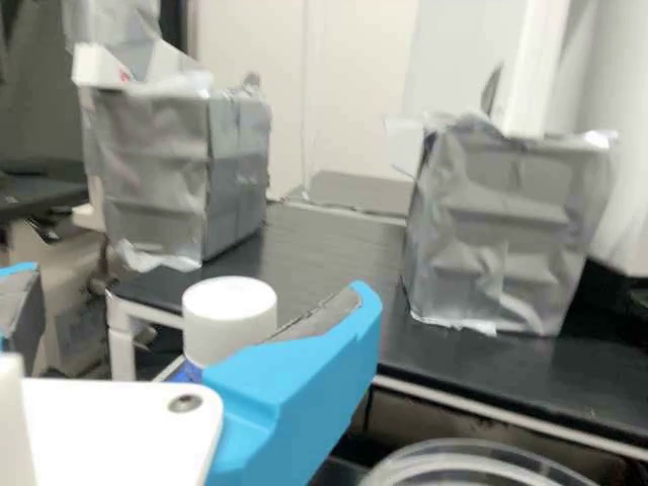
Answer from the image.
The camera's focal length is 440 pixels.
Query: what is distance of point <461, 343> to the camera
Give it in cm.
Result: Roughly 24.4 cm
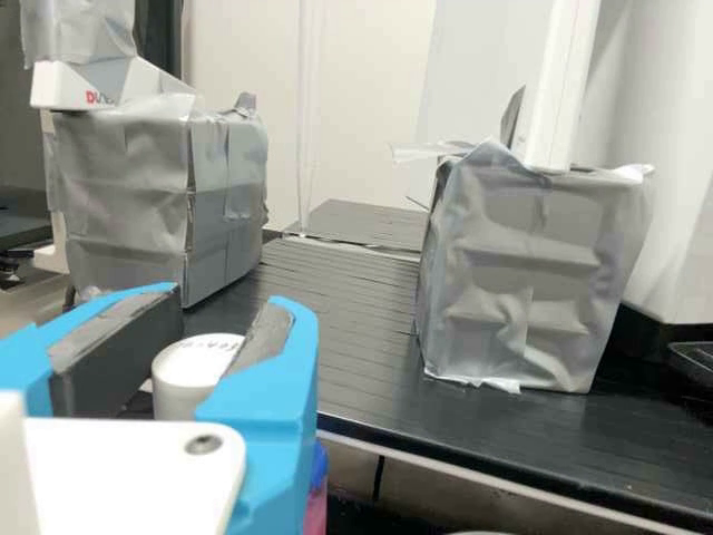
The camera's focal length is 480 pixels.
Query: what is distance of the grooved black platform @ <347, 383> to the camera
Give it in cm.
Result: Roughly 23.8 cm
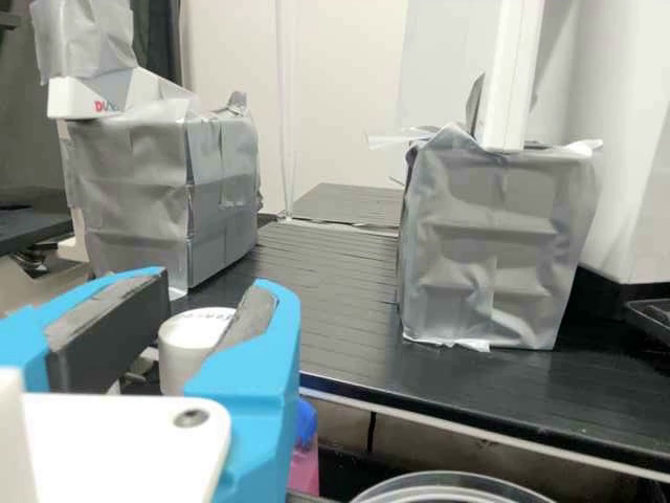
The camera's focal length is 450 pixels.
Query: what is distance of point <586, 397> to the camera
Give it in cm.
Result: Roughly 22.3 cm
